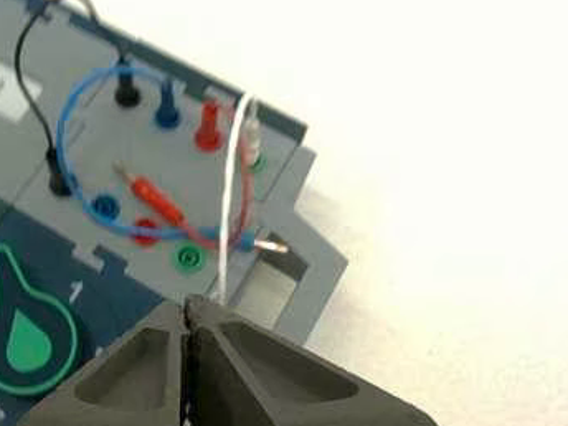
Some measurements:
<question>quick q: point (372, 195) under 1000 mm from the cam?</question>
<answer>Yes.</answer>
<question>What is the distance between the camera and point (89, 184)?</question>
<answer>Estimated at 324 mm.</answer>
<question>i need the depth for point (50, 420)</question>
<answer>Point (50, 420) sits about 80 mm away.</answer>
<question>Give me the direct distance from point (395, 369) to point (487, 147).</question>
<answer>Approximately 153 mm.</answer>
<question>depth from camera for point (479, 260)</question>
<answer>Its depth is about 435 mm.</answer>
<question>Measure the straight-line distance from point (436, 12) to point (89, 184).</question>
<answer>Straight line: 286 mm.</answer>
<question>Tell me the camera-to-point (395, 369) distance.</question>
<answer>Estimated at 405 mm.</answer>
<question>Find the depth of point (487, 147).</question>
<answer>Approximately 463 mm.</answer>
